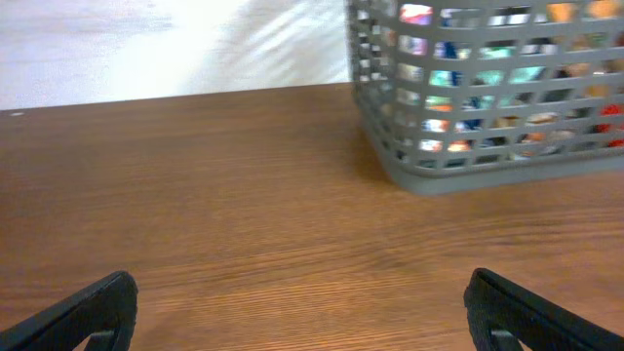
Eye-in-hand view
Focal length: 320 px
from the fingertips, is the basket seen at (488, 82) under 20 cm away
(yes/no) no
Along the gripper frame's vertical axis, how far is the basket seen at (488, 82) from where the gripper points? up by 2.7 cm
